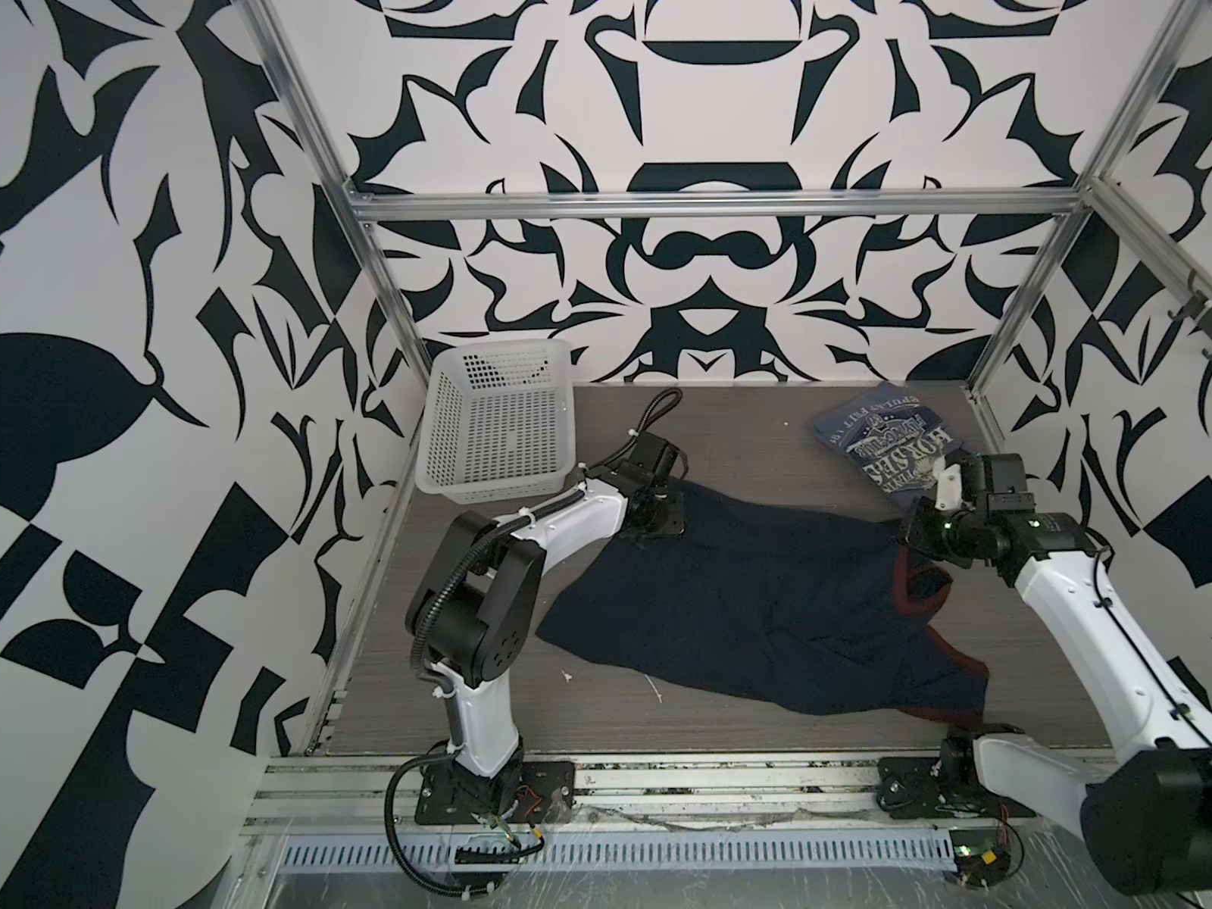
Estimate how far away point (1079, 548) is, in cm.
54.2
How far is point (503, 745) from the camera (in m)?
0.636
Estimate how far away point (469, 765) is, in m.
0.632
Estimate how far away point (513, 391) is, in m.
1.211
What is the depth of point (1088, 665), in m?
0.478
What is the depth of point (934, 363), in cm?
123.7
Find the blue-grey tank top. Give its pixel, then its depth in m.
(891, 432), 1.102 m
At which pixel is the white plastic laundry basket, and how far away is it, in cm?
(498, 416), 117.0 cm
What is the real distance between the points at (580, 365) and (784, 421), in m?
0.452
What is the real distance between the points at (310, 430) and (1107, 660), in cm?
102.2
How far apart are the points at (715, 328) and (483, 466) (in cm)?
53.1
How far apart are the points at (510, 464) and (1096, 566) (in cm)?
90.9
